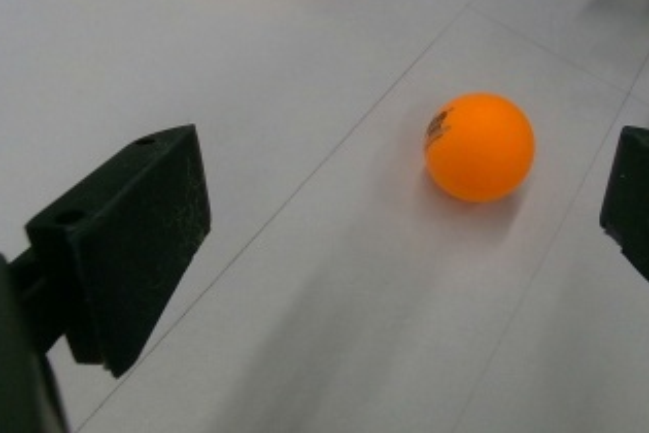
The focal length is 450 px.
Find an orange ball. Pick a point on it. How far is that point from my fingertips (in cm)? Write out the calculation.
Where the fingertips would meet: at (396, 166), depth: about 10.8 cm
Orange ball: at (479, 135), depth: about 15.0 cm
Forward = object depth - fingertip depth = 15.0 - 10.8 = 4.2 cm
Right of the fingertips: about 3.0 cm
Down from the fingertips: about -1.2 cm
Straight-line distance = sqrt(forward^2 + right^2 + down^2) = sqrt(4.2^2 + 3.0^2 + (-1.2)^2) = 5.3 cm
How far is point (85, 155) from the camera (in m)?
0.17
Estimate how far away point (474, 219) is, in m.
0.18
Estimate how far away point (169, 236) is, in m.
0.08
